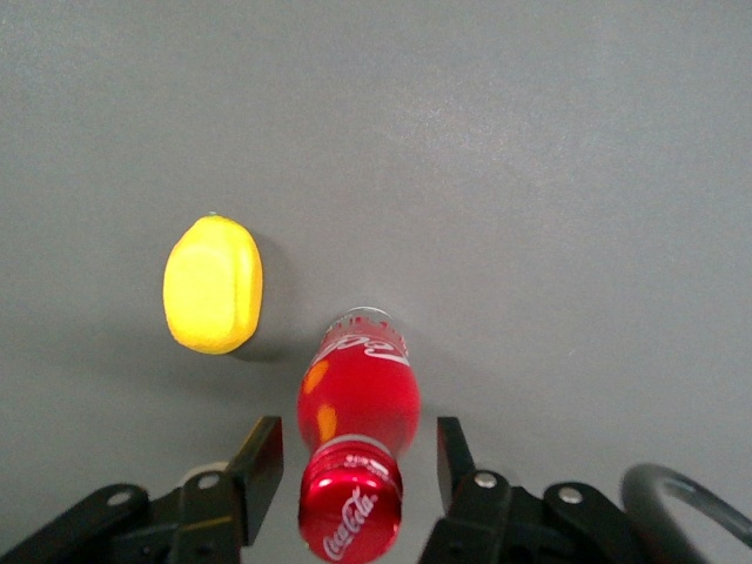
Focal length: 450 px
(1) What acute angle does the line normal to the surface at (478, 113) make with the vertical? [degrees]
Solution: 0
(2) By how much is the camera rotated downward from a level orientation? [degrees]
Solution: 84
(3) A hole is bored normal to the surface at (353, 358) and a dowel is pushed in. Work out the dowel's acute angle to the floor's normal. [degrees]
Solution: 80
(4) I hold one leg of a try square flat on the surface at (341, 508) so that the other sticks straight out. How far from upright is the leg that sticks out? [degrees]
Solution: 8
